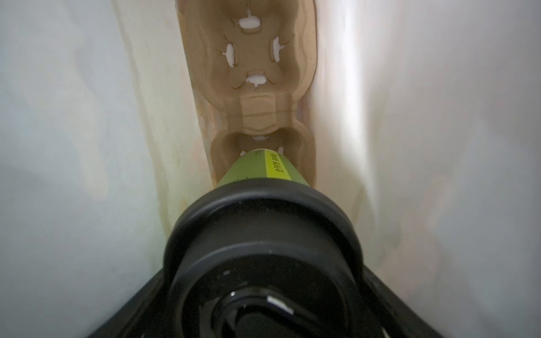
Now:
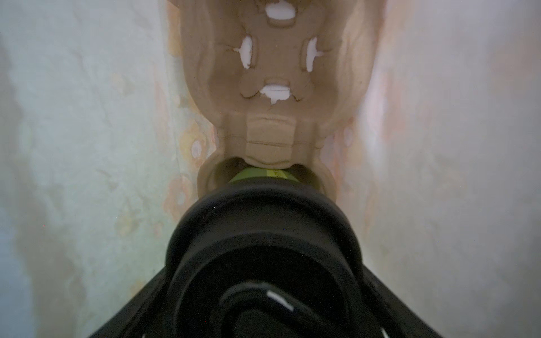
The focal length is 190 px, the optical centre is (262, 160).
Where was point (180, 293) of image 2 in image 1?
on the gripper
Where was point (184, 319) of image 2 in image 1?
on the gripper
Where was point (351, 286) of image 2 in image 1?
on the gripper
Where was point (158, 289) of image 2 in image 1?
on the gripper
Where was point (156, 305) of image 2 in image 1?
on the gripper
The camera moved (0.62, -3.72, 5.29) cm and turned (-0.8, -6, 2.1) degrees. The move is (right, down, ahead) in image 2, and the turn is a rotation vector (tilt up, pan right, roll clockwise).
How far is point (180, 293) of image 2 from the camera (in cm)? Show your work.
Match in image 1: it moves with the camera, so can't triangulate
Depth by eye ≈ 5.8 cm
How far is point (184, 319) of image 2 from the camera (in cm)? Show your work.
Match in image 1: it moves with the camera, so can't triangulate
Depth by eye ≈ 6.0 cm
